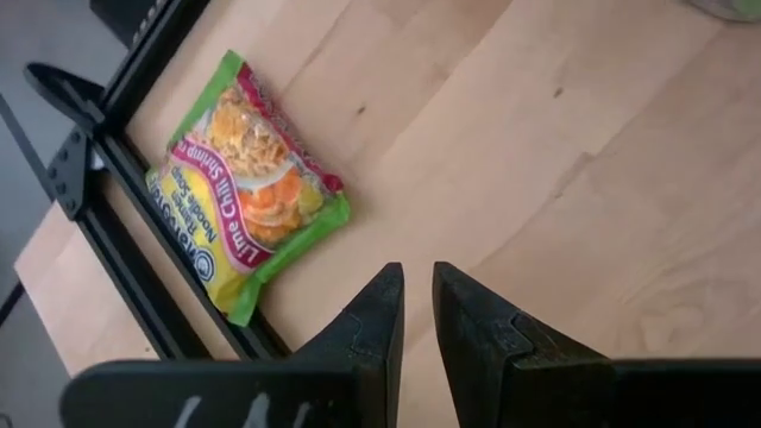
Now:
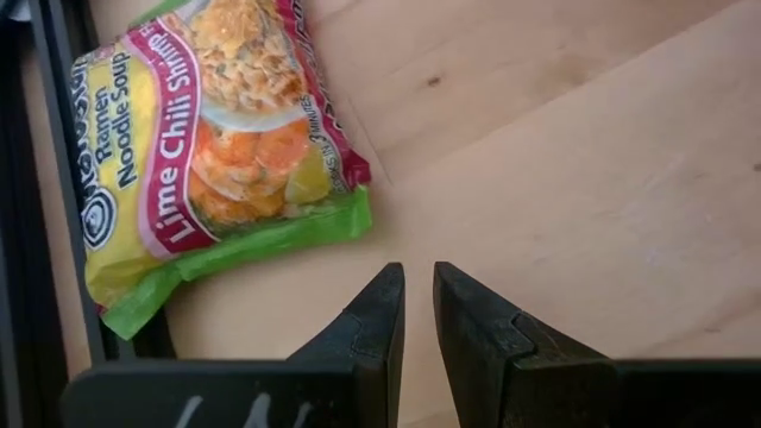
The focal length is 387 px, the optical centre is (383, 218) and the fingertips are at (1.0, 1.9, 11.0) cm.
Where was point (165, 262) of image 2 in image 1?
[249, 275]
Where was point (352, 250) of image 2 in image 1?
[353, 227]
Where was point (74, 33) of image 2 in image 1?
[134, 164]
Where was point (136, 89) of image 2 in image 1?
[193, 185]
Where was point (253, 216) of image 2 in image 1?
[287, 231]
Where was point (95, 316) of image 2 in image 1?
[222, 320]
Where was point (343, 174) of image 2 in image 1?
[326, 188]
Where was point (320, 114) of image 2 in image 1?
[301, 160]
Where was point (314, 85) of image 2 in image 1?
[291, 143]
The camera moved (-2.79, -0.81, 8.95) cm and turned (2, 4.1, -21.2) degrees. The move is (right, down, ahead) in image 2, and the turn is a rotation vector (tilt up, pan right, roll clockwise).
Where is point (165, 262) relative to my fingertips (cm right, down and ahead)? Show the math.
In image 1: (249, 275)
Lens distortion: small
With the camera's turn undone = (249, 275) rotated by (-2, -4.1, 21.2) degrees = (203, 231)
Disparity in x = 203 - 165 = 38 px
Pixels from centre = 203 - 383 = -180 px
Depth = (focal length · move right - pixels from centre · move ahead) / disparity = (387 · (-2.79) - (-180) · 8.95) / 38 = (-1079.73 - (-1611)) / 38 = 531.27 / 38 = 14.0 cm
Right of the camera = (x - centre x) · depth / focal length = (165 - 383) · 14.0 / 387 = -7.9 cm
Down from the camera = (y - centre y) · depth / focal length = (262 - 218) · 14.0 / 387 = 1.6 cm
Offset = (right, down, depth) - fingertips = (-7.9, 1.6, 14.0) - (1.0, 1.9, 11.0) = (-8.9, -0.3, 3.0) cm
Would the fingertips close on that exact spot? no
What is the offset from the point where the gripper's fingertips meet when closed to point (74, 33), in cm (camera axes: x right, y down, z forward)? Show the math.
In image 1: (134, 164)
Lens distortion: small
With the camera's turn undone = (134, 164) rotated by (-2, -4.1, 21.2) degrees = (132, 80)
Disparity in x = 132 - 74 = 58 px
Pixels from centre = 132 - 383 = -251 px
Depth = (focal length · move right - pixels from centre · move ahead) / disparity = (387 · (-2.79) - (-251) · 8.95) / 58 = (-1079.73 - (-2246.45)) / 58 = 1166.72 / 58 = 20.1 cm
Right of the camera ≈ -16.3 cm
Down from the camera ≈ -9.8 cm
Offset = (right, down, depth) - fingertips = (-16.3, -9.8, 20.1) - (1.0, 1.9, 11.0) = (-17.3, -11.7, 9.1) cm
Would the fingertips close on that exact spot? no
